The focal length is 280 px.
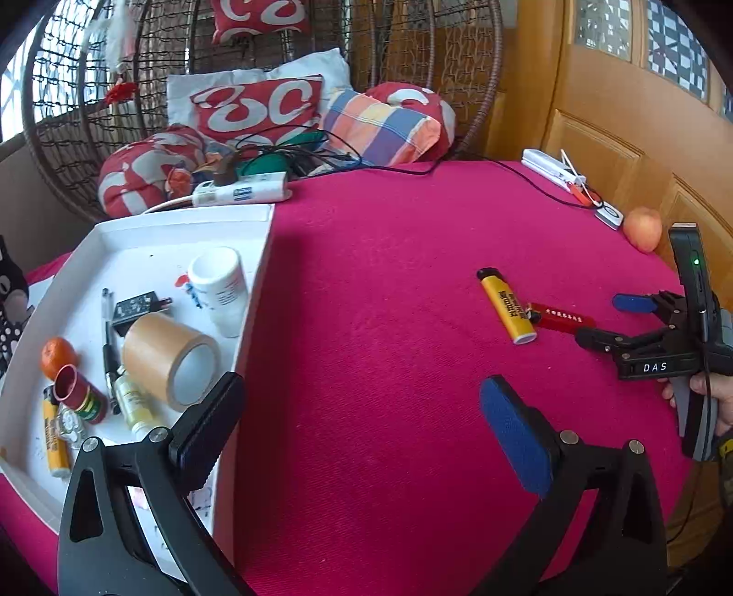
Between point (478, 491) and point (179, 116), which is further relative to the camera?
point (179, 116)

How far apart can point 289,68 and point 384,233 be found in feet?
2.62

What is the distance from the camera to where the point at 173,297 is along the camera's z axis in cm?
21.1

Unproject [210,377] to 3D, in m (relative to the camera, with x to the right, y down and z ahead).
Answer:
(-0.100, 0.051, 0.161)

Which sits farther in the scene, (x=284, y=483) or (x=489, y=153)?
(x=489, y=153)

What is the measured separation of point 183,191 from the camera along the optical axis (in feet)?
1.15

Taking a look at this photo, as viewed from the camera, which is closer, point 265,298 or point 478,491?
point 478,491

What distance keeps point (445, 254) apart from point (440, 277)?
3.7 centimetres

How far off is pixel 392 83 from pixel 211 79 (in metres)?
0.56

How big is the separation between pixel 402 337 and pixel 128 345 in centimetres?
18.7

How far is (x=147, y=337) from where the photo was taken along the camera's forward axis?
12.7cm

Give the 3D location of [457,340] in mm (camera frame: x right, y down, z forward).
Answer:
(70, 31, 201)

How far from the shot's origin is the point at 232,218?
255 millimetres

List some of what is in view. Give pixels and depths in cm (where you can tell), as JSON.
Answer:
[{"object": "apple", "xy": [644, 228]}, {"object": "red lighter", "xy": [561, 317], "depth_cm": 20.4}, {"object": "white power strip", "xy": [243, 190], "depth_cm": 30.5}, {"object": "white bottle", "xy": [220, 287], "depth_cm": 15.4}, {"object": "white case", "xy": [550, 168], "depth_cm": 45.7}, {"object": "white tray", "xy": [253, 293], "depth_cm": 17.7}]

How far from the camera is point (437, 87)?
550mm

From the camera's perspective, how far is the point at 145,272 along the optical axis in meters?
0.23

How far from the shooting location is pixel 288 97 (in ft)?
2.02

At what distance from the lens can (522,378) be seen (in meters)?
0.18
